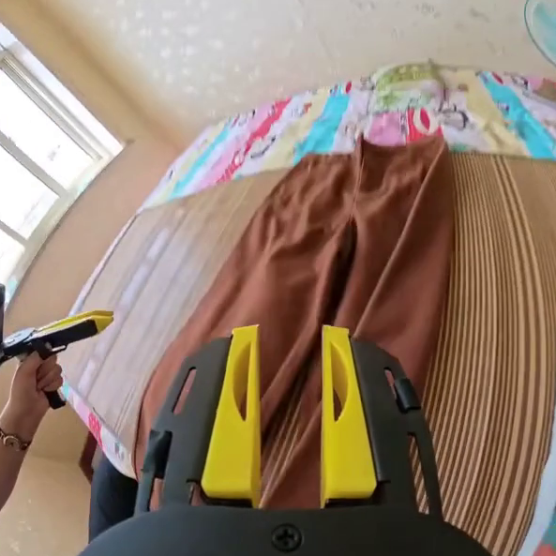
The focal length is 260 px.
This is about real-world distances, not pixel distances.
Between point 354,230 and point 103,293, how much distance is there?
0.94m

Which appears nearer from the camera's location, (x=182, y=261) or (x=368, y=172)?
(x=368, y=172)

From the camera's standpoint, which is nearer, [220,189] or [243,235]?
[243,235]

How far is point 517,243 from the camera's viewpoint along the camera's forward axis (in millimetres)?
318

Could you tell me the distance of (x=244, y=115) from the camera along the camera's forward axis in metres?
1.36

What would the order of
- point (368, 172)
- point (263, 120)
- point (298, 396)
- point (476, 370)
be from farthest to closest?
point (263, 120) > point (368, 172) > point (298, 396) > point (476, 370)

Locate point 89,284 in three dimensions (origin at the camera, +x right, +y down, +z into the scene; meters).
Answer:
(-0.870, -0.011, 1.052)

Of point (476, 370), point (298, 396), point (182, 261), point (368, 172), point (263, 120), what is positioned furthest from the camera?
point (263, 120)

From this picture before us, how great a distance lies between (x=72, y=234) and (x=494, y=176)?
1.88 metres

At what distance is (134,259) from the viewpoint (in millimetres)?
917

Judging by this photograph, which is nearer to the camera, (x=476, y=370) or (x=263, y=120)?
(x=476, y=370)

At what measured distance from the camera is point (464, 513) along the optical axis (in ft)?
0.52

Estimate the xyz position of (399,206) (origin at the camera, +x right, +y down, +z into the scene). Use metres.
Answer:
(0.211, -0.133, 0.435)

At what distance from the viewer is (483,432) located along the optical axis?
205 mm

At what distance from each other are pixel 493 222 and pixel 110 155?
6.581 ft

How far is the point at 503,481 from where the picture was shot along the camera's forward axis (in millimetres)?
159

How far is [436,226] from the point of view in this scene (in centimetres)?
38.7

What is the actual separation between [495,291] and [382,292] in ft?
0.55

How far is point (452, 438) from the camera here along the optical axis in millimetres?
219

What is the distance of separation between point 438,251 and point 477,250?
68mm

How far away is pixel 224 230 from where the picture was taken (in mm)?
700

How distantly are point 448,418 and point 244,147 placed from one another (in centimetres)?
110.0

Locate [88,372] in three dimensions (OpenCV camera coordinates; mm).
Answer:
(-600, 262, 663)
